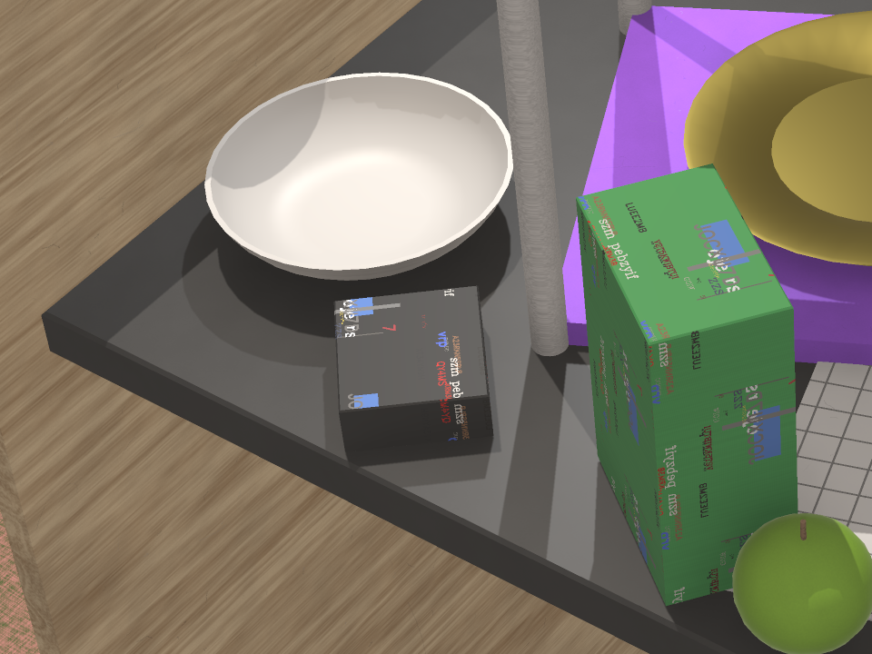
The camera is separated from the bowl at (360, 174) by 1.55 meters.
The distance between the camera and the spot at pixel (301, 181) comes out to 1.55 meters.
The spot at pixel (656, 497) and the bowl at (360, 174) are 0.35 meters apart.
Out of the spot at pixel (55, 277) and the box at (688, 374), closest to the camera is the box at (688, 374).
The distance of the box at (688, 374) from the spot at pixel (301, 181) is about 0.38 meters.
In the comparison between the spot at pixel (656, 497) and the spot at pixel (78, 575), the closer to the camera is the spot at pixel (656, 497).
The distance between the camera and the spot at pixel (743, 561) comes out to 1.27 meters.
